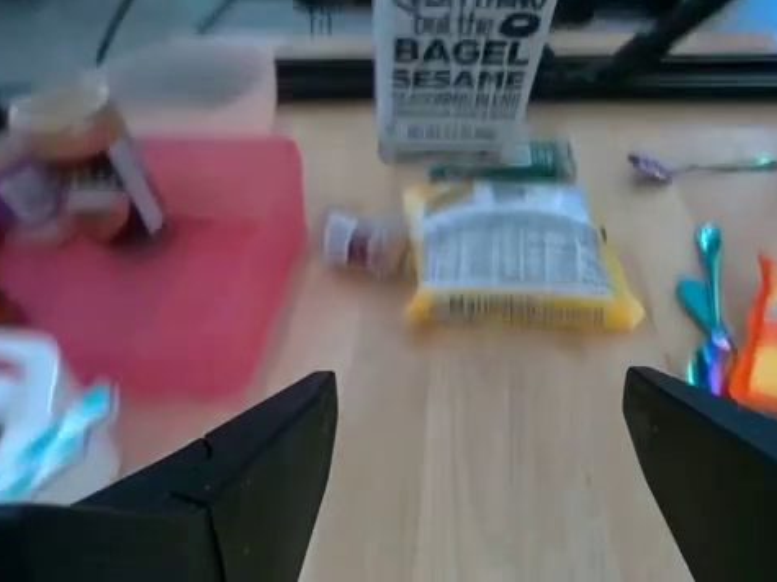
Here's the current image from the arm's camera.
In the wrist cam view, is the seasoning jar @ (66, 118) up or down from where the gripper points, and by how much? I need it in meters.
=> 0.046 m up
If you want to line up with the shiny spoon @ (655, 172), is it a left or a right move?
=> Right
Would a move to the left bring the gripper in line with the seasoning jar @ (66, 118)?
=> Yes
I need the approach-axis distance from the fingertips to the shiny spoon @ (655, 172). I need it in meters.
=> 0.337 m
